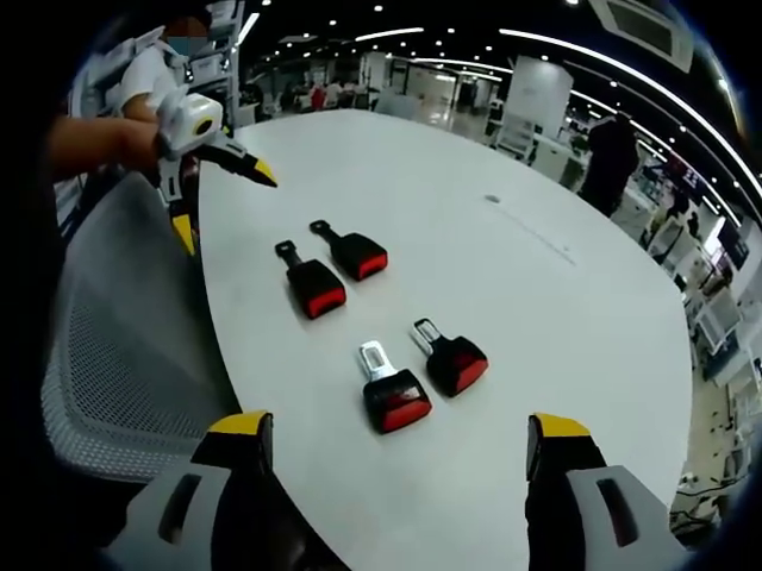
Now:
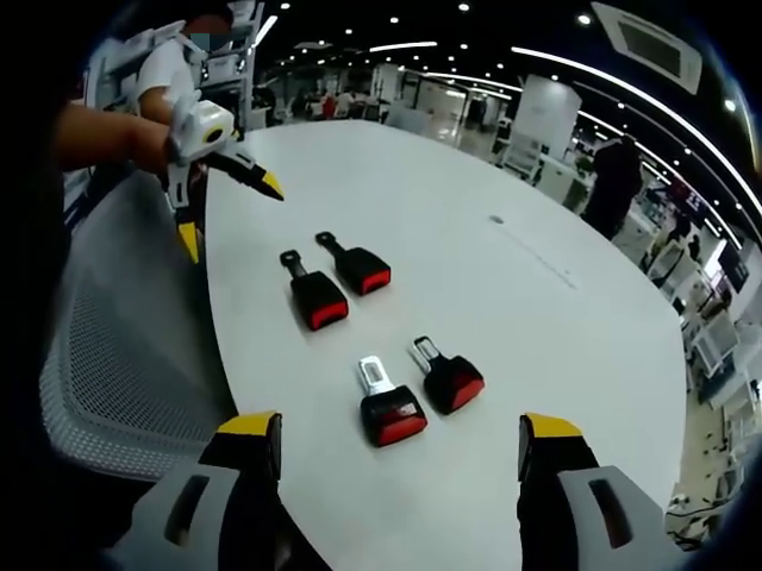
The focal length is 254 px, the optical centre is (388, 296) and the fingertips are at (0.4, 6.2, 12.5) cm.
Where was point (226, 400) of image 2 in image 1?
[229, 395]
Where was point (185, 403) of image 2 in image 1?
[187, 402]
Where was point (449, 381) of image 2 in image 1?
[452, 362]
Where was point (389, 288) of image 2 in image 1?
[386, 272]
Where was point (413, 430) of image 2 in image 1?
[418, 414]
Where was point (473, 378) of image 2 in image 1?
[476, 359]
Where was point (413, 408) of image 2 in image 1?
[417, 392]
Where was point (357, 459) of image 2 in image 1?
[362, 447]
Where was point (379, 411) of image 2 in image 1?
[382, 396]
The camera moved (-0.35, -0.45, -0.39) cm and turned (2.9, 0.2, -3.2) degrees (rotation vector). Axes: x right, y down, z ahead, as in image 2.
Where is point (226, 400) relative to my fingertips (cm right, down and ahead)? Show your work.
Match in image 1: (229, 395)
Lens distortion: too large to triangulate
Depth by eye: about 21.2 cm
Right of the camera: about -17.1 cm
Down from the camera: about 11.0 cm
Offset = (right, down, depth) - fingertips = (-17.1, 11.0, 21.2) - (0.4, 6.2, 12.5) = (-17.5, 4.8, 8.7) cm
Is that point where the fingertips would close? no
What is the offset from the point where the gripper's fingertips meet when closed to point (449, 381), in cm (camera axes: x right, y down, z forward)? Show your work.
Match in image 1: (452, 362)
Lens distortion: small
With the camera's turn undone = (452, 362) rotated by (-2.9, -0.2, 3.2) degrees = (448, 379)
Disparity in y = 379 - 381 = -2 px, too small to triangulate
Depth by eye: about 23.4 cm
Right of the camera: about 6.0 cm
Down from the camera: about 8.3 cm
Offset = (right, down, depth) - fingertips = (6.0, 8.3, 23.4) - (0.4, 6.2, 12.5) = (5.6, 2.1, 10.9) cm
Is that point where the fingertips would close? no
